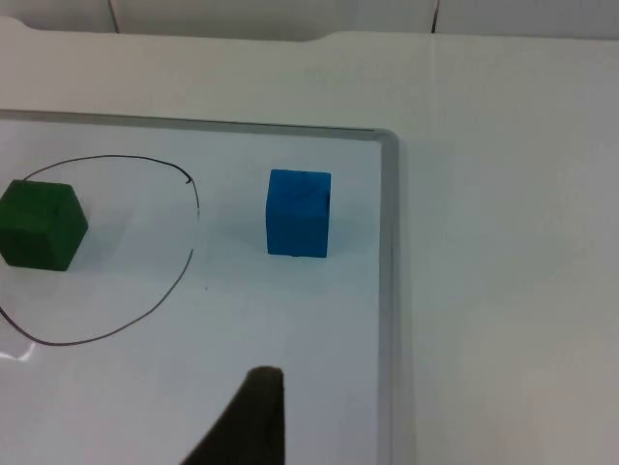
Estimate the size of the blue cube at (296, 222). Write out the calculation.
True size ≈ 6.8 cm
Endpoints: (295, 256), (300, 171)
Size in pixels = √((300 - 295)² + (256 - 171)²) = 85 px
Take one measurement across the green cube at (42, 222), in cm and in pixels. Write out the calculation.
True size ≈ 6.7 cm
Endpoints: (38, 268), (47, 182)
Size in pixels = √((47 - 38)² + (268 - 182)²) = 86 px
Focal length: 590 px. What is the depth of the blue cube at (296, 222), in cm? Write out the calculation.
Distance = focal length · true size / size in pixels = 590 · 6.8 / 85 = 47.2 cm
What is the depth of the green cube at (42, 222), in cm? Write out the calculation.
Distance = focal length · true size / size in pixels = 590 · 6.7 / 86 = 46.0 cm
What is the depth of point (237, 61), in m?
0.673
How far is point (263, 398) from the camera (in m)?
0.101
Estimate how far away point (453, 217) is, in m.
0.512
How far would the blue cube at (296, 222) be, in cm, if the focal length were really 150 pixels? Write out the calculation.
Distance = focal length · true size / size in pixels = 150 · 6.8 / 85 = 12.0 cm
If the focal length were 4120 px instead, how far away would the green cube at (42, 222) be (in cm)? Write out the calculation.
Distance = focal length · true size / size in pixels = 4120 · 6.7 / 86 = 321.0 cm
